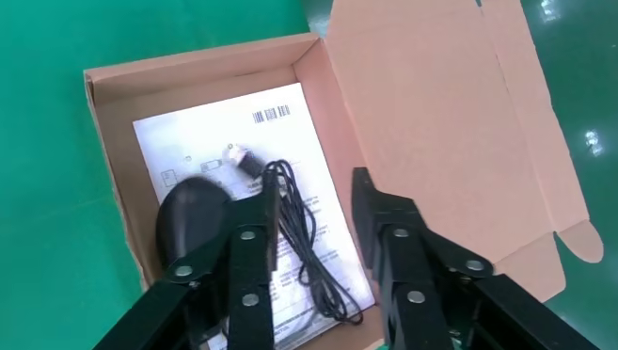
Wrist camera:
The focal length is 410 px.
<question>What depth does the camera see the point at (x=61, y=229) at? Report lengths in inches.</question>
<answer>about 10.5 in</answer>
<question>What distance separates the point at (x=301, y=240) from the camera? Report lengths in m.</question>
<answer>about 0.341 m</answer>
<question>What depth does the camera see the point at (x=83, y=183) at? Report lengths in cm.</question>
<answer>about 27.6 cm</answer>
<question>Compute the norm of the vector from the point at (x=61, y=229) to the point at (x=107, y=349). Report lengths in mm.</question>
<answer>about 233 mm</answer>
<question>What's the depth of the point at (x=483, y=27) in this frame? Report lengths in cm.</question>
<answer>about 40.7 cm</answer>
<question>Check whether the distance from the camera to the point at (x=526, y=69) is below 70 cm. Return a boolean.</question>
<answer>true</answer>
